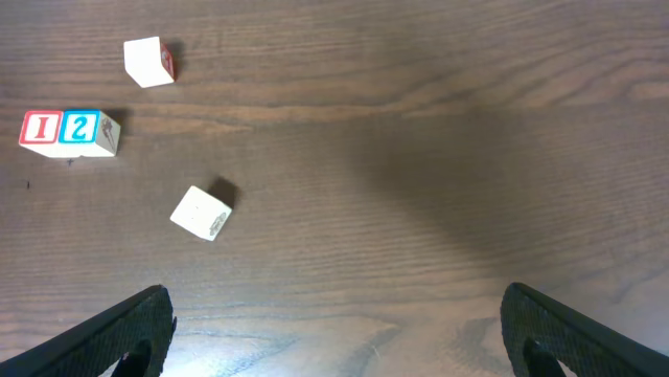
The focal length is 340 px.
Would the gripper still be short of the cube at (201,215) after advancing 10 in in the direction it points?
No.

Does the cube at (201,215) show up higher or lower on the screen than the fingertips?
Higher.

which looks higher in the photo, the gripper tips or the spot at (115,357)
The gripper tips.

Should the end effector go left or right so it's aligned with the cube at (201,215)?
left

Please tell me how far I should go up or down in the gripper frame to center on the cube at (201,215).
Down by 2.2 in.

